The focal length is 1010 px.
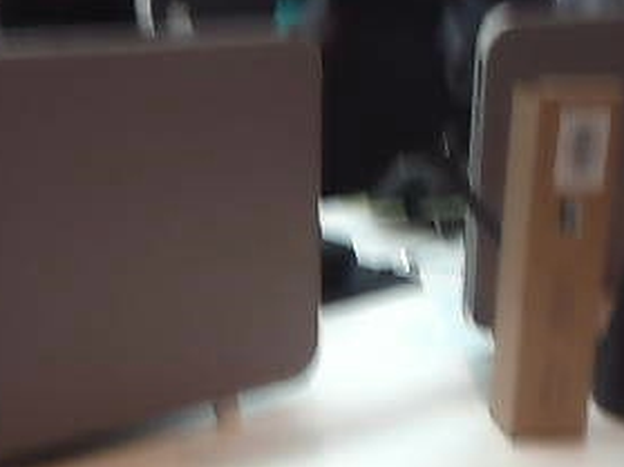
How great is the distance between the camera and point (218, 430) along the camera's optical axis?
0.926m

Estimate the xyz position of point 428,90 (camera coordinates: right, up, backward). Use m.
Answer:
(0.276, 0.339, -2.525)

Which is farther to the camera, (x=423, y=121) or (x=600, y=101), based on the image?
(x=423, y=121)

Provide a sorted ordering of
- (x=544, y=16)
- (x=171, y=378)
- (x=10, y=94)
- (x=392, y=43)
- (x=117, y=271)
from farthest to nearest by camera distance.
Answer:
(x=392, y=43), (x=544, y=16), (x=171, y=378), (x=117, y=271), (x=10, y=94)

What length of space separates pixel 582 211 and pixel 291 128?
25.4cm

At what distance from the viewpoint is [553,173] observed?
2.787 feet

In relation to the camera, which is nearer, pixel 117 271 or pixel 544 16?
pixel 117 271

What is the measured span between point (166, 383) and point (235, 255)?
0.425 ft

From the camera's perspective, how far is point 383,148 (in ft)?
8.293

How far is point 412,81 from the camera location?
250.7 centimetres

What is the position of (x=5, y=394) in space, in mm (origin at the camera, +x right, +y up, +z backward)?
(-248, -129, -798)

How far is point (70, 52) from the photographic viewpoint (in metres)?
0.764

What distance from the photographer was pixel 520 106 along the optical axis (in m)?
0.883

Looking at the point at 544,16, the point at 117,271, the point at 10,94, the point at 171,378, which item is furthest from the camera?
the point at 544,16

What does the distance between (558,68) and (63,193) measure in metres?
0.526

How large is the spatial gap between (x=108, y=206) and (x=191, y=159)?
0.269ft

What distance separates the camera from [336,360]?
1110 mm

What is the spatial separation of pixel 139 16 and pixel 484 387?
3.337 m

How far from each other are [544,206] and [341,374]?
316mm

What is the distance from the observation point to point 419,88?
99.18 inches

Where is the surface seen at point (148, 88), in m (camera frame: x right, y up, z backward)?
(-0.129, 0.114, -0.808)

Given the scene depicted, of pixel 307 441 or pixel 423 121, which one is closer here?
pixel 307 441

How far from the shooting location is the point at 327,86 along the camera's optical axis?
244.5 centimetres
